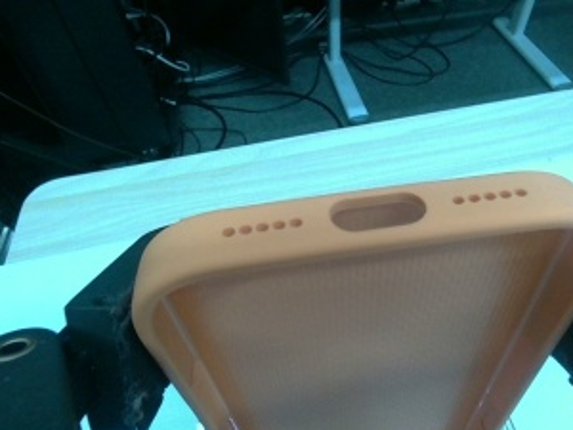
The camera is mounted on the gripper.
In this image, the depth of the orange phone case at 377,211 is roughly 0.063m.
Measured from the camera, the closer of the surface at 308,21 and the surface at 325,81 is the surface at 325,81.
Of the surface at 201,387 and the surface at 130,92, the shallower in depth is the surface at 201,387.
